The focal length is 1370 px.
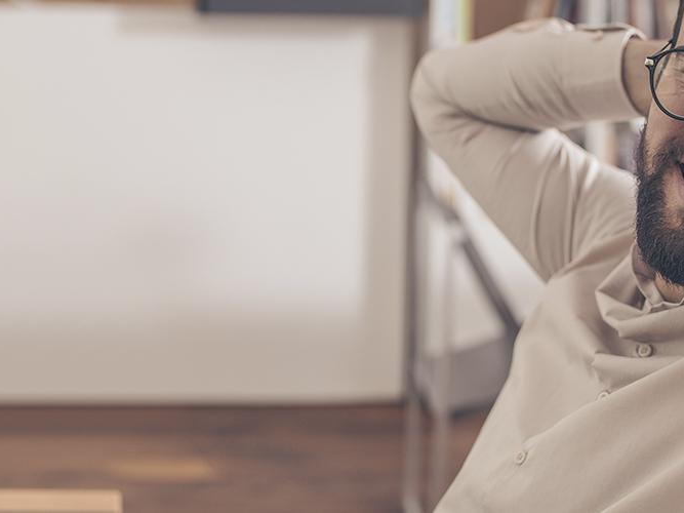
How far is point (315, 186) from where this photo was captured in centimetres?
282

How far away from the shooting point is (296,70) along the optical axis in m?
2.75

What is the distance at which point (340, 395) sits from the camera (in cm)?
297

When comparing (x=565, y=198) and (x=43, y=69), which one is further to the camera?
(x=43, y=69)

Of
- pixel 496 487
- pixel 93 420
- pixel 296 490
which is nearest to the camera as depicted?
pixel 496 487

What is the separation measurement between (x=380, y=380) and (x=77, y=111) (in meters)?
0.87

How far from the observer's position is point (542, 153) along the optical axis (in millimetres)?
1125

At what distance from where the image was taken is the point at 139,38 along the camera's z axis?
2687 millimetres

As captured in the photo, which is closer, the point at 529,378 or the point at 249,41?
the point at 529,378

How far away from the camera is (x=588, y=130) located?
222cm

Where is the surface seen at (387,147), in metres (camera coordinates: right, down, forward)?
(0.09, -0.22, 2.81)

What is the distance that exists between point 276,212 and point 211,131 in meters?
0.22

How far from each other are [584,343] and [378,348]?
2.00m

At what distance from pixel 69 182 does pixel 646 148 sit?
2.01 metres

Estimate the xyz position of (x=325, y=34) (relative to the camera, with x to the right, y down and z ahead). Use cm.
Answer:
(-3, -44, 273)

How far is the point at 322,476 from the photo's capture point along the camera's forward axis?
2.47m

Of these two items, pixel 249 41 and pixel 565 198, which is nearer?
pixel 565 198

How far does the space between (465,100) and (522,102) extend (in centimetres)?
6

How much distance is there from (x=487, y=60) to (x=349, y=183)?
1.72 m

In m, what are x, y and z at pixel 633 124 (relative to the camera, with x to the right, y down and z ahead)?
(0.42, -0.19, 2.02)

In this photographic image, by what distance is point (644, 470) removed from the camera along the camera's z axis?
869mm

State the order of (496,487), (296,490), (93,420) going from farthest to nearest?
(93,420), (296,490), (496,487)

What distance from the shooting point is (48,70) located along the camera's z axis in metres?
2.68
